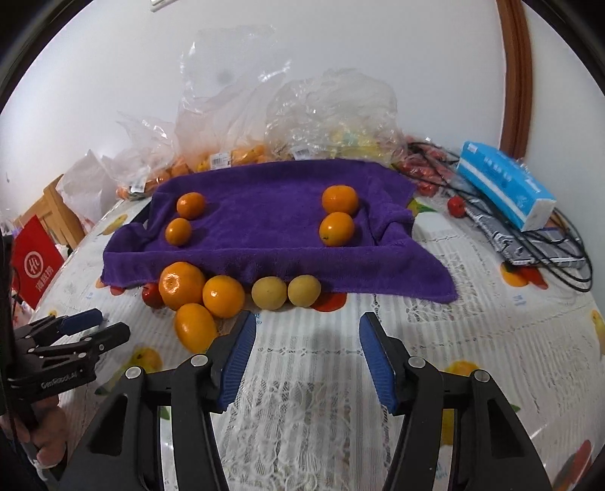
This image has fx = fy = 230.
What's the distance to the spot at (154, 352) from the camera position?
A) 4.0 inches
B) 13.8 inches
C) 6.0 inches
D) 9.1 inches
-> C)
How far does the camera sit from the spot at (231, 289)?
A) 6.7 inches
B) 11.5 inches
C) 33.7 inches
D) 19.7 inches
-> A)
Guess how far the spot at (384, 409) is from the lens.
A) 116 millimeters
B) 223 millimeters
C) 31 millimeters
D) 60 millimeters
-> A)
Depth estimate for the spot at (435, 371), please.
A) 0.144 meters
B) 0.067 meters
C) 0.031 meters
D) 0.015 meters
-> B)
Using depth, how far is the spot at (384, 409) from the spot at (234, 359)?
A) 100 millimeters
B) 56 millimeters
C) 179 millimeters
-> A)
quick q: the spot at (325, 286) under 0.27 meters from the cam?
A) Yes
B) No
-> A)
